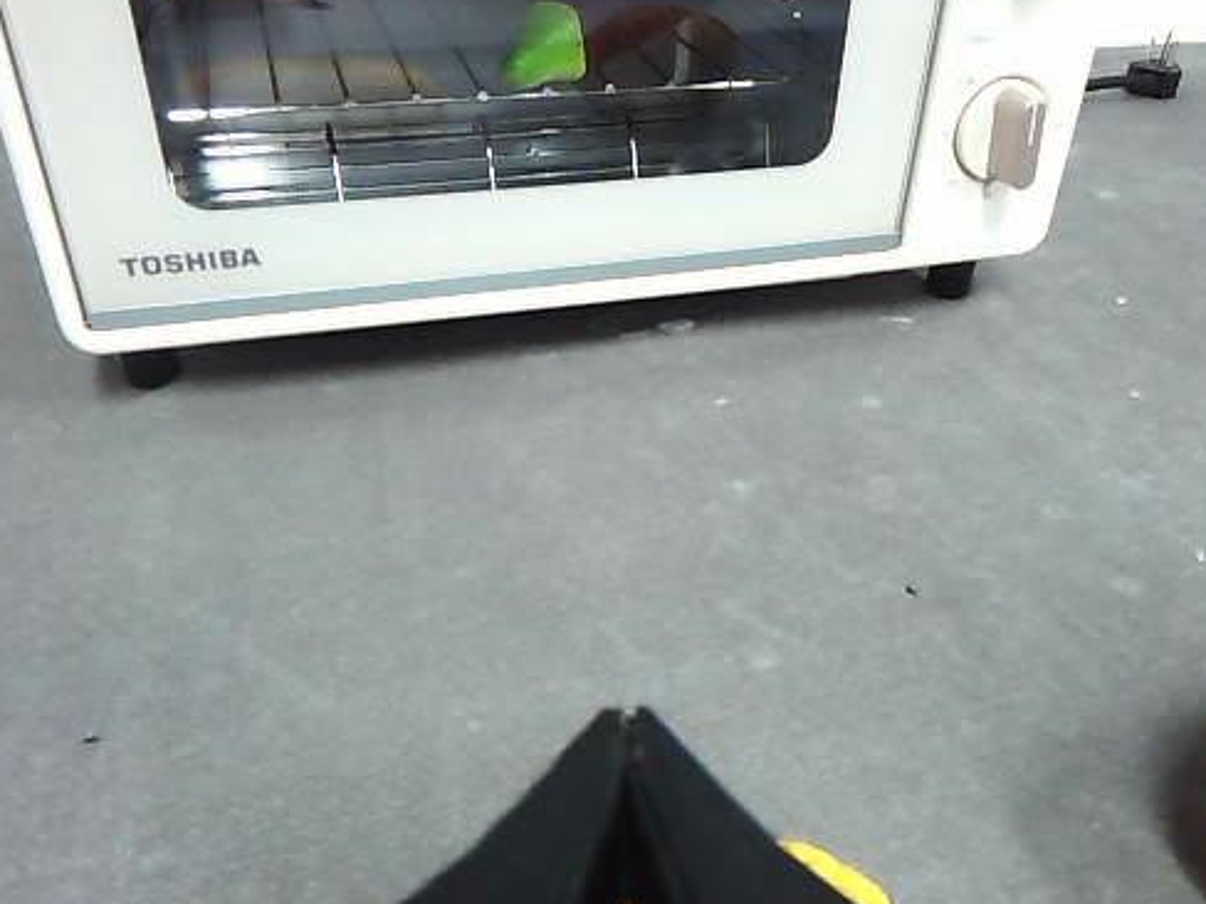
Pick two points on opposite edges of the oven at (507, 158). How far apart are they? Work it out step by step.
Real size ~ 35.8 cm
Edge pixels: (11, 158), (1066, 158)
Apparent size = 1066 - 11 = 1055 px
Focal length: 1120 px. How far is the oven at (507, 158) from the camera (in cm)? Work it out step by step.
Distance = focal length * real size / apparent size = 1120 * 35.8 / 1055 = 38.0 cm
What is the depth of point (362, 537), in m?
0.338
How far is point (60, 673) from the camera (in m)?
0.290
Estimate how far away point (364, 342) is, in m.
0.433
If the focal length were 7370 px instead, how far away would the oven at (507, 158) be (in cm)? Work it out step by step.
Distance = focal length * real size / apparent size = 7370 * 35.8 / 1055 = 250.1 cm
